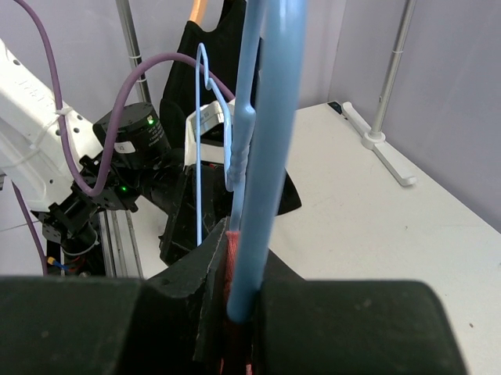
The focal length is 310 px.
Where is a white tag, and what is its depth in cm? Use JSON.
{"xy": [124, 148], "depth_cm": 31.6}
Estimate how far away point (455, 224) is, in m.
0.648
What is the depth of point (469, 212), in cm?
67.3
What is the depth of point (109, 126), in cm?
28.9
